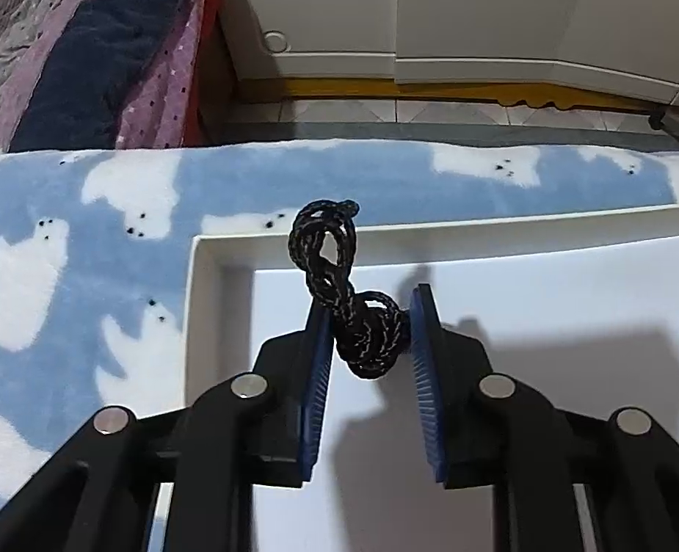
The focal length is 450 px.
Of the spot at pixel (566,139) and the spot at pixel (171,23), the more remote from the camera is the spot at pixel (566,139).
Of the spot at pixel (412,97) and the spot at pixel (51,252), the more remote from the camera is the spot at pixel (412,97).
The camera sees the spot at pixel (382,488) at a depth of 0.160 m.
